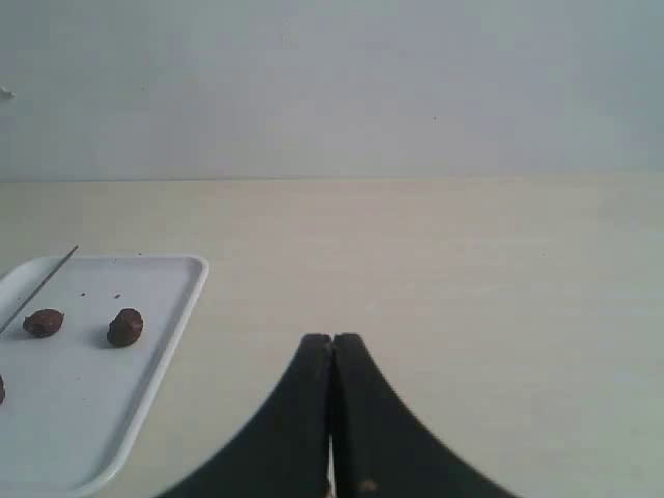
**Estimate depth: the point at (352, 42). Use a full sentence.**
In this image, the depth of the point at (352, 42) is roughly 60.5 centimeters.

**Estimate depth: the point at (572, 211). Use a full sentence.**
In this image, the depth of the point at (572, 211) is roughly 59.7 centimeters.

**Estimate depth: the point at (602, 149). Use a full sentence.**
In this image, the depth of the point at (602, 149) is roughly 65.9 centimeters.

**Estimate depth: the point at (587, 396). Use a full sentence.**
In this image, the depth of the point at (587, 396) is roughly 36.0 centimeters.

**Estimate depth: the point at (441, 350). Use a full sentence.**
In this image, the depth of the point at (441, 350) is roughly 40.2 centimeters.

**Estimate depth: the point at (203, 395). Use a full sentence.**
In this image, the depth of the point at (203, 395) is roughly 36.7 centimeters.

